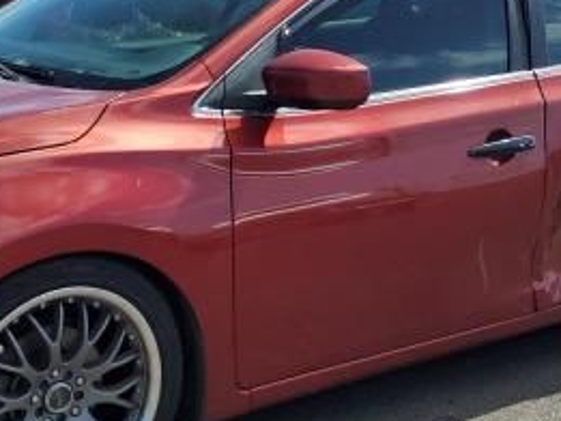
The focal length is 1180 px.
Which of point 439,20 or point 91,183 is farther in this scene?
point 439,20

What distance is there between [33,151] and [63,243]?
25 cm

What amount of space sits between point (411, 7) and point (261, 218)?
97 cm

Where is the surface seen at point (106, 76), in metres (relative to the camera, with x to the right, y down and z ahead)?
(-0.50, -0.39, 3.37)

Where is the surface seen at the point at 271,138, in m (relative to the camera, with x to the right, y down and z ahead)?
(-0.02, -0.20, 3.30)

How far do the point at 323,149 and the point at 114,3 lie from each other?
101 cm

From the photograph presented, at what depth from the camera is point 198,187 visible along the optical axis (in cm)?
315

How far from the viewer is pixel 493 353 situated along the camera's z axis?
4467mm

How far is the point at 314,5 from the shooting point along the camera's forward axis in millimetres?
3540

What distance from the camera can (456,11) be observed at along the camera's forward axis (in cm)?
388

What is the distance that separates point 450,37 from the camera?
3.84m

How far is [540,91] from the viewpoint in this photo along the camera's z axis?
395 cm

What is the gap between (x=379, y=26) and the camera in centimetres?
369

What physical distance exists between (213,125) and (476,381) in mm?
1519

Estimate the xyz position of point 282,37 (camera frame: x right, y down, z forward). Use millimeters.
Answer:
(7, -508, 3452)

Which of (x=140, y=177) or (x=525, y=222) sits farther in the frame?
(x=525, y=222)

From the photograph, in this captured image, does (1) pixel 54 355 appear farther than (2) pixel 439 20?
No

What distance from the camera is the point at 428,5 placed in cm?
382

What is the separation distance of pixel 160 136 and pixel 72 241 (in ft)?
1.34

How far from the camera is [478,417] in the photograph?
12.8 ft

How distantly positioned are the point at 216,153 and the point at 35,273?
2.01ft
